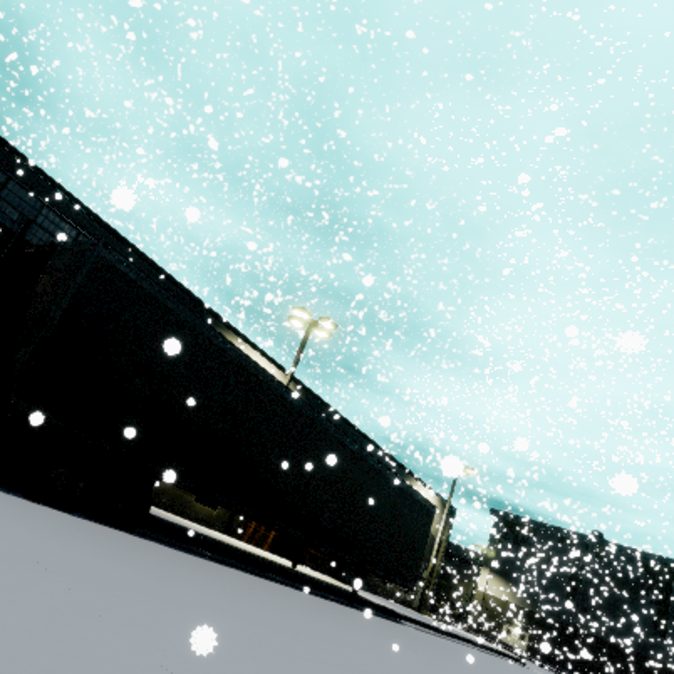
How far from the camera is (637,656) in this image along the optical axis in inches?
2519

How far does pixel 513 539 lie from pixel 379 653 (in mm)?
74562

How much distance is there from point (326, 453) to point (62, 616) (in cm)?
1061

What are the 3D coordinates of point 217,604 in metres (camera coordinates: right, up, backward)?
(-1.37, -2.97, -5.84)

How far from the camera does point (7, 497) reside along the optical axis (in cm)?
665

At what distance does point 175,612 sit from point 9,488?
15.5ft

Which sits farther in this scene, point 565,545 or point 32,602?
point 565,545

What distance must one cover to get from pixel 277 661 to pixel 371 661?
2.93 meters

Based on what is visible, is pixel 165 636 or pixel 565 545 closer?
pixel 165 636

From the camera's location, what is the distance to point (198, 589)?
6.31 metres

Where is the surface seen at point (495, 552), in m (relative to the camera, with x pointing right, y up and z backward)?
(20.48, -29.02, -75.83)

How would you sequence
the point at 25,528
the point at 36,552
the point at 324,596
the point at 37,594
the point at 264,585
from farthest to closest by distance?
the point at 324,596, the point at 264,585, the point at 25,528, the point at 36,552, the point at 37,594

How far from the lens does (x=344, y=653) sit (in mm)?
6525

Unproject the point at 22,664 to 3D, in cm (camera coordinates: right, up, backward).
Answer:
(-137, -142, -216)

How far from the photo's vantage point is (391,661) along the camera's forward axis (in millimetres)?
7747

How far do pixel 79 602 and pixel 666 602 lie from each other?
77.4 metres

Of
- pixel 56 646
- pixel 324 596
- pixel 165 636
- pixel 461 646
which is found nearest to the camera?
pixel 56 646

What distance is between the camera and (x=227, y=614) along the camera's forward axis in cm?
553

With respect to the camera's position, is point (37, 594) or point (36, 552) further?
point (36, 552)

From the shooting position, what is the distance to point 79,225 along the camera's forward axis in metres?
17.0

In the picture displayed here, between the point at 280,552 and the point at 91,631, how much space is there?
21.9 meters

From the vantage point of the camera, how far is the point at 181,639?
3.71 metres

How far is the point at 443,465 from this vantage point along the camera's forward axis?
3.06 m
